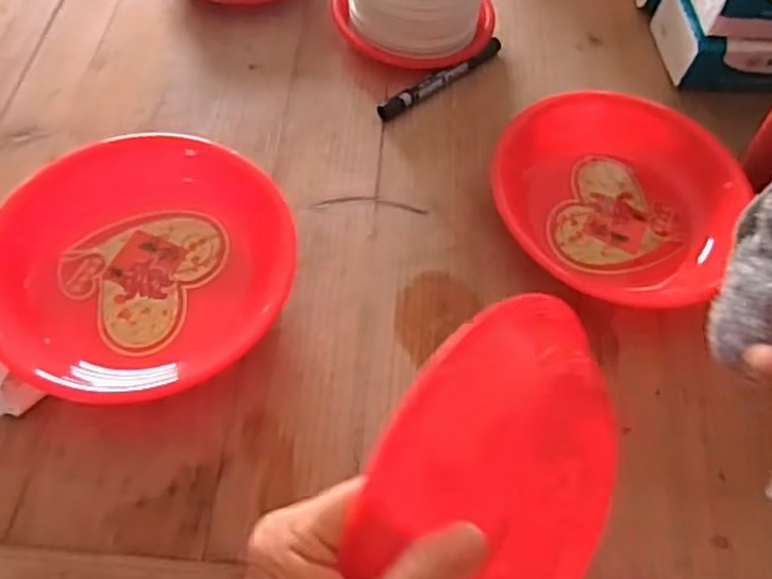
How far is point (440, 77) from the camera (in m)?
0.62
